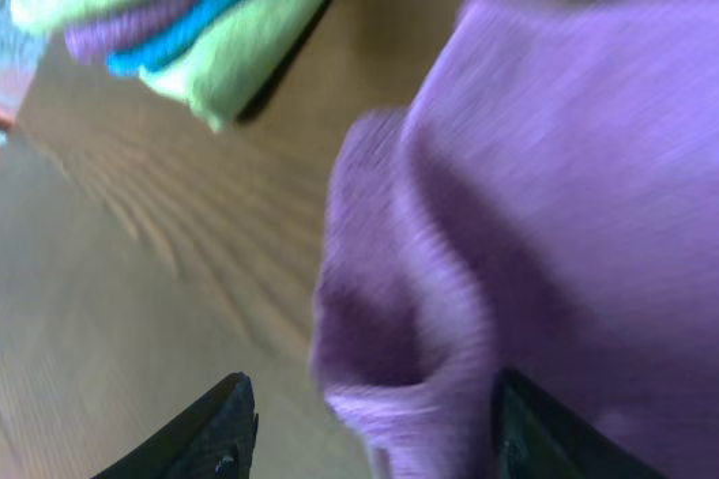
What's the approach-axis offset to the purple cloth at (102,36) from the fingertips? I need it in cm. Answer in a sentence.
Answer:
The forward offset of the purple cloth at (102,36) from the gripper's fingertips along the gripper's axis is 17.1 centimeters.
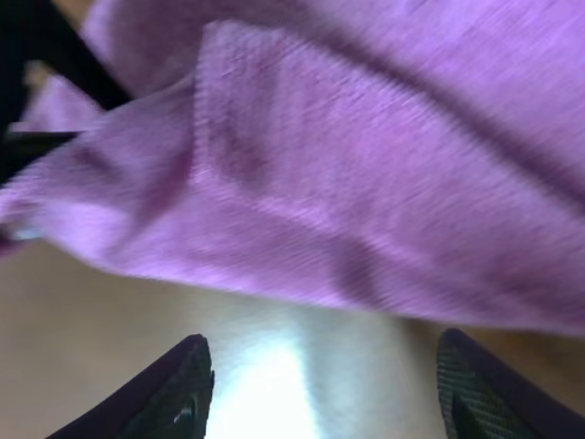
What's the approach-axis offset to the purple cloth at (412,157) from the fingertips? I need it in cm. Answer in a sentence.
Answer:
The forward offset of the purple cloth at (412,157) from the gripper's fingertips along the gripper's axis is 6.1 centimeters.
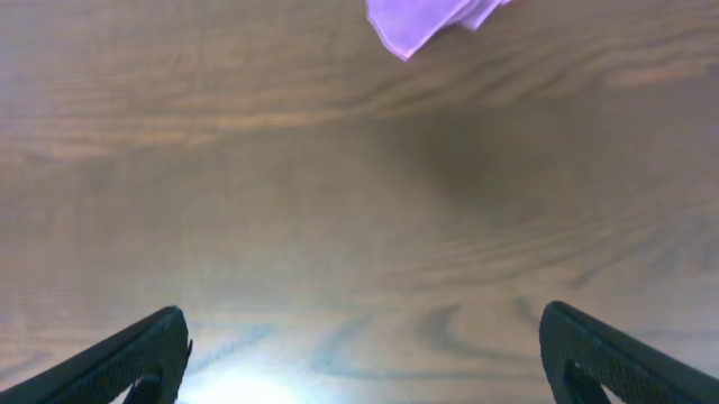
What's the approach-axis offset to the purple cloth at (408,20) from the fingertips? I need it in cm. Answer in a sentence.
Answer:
The forward offset of the purple cloth at (408,20) from the gripper's fingertips along the gripper's axis is 32.7 centimeters.
